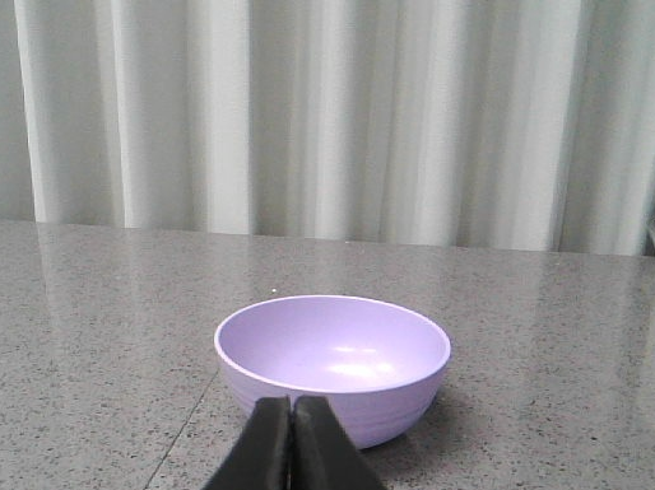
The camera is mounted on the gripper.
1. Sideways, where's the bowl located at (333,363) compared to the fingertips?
2.9 cm to the right
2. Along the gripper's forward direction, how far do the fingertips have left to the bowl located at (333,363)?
26.5 cm
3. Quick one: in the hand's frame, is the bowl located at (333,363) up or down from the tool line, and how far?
12.5 cm down
